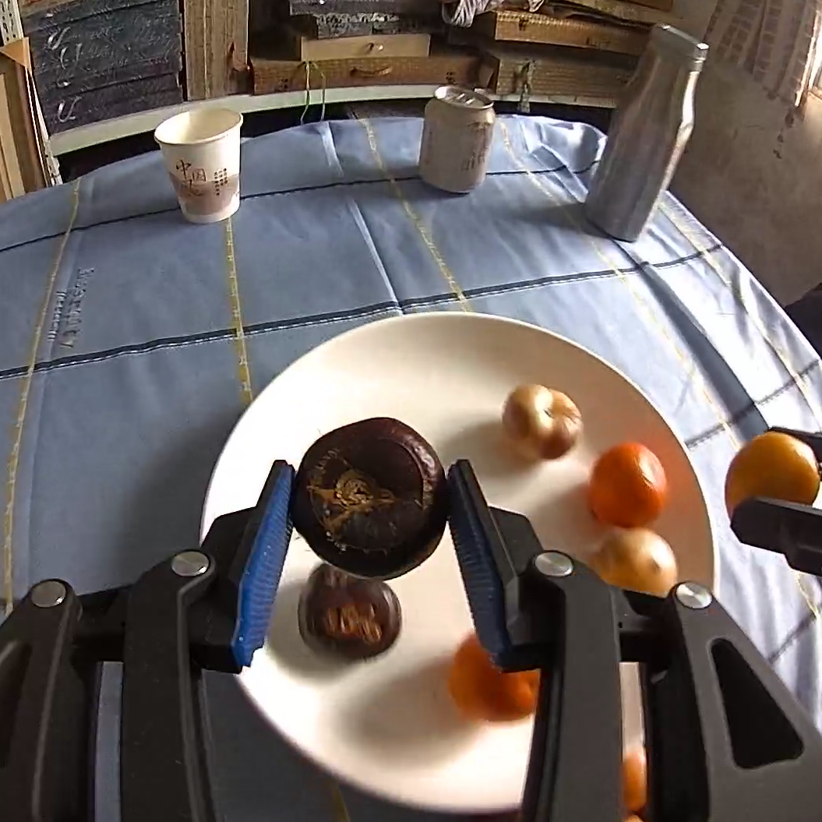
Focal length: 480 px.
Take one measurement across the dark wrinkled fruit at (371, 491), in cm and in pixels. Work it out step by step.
Real size ≈ 4.1 cm
Edge pixels: (356, 576), (386, 417)
Size in pixels = √((386 - 356)² + (576 - 417)²) = 162 px
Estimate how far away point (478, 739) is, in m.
0.16
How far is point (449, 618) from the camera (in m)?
0.20
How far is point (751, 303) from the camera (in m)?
0.36
